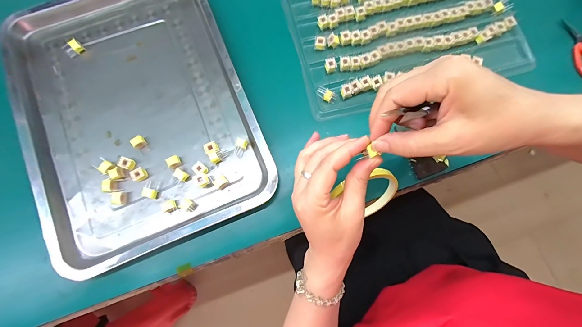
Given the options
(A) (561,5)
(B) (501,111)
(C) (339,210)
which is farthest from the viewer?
(A) (561,5)

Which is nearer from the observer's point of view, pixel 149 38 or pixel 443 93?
pixel 443 93

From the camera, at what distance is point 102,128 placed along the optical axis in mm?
360

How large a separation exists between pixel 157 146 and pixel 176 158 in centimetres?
4.4

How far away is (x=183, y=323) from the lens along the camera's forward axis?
0.95 metres

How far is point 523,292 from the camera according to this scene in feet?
0.66

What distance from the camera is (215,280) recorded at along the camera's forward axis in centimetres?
101.0

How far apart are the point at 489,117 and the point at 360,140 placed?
9.0 centimetres

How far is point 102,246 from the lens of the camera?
1.083ft

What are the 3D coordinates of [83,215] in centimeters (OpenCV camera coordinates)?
(-27.1, 6.8, 33.4)

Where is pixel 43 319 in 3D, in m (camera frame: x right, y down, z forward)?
(-0.310, 0.195, 0.322)

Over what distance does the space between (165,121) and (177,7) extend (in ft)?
0.60

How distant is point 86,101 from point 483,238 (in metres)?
0.68

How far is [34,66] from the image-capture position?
365 millimetres

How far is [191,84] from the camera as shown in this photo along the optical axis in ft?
1.23

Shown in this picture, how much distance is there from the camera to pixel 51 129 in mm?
352

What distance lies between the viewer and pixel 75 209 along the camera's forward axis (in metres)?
0.34

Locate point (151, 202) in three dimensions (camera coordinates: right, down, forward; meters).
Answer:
(-0.183, 0.051, 0.337)

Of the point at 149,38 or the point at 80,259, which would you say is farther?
the point at 149,38

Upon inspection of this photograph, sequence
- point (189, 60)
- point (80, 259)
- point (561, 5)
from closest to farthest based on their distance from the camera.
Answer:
point (80, 259)
point (189, 60)
point (561, 5)

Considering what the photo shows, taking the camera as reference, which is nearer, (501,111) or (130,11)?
(501,111)

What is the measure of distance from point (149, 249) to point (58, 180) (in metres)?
0.16

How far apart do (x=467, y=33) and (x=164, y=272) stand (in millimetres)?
524
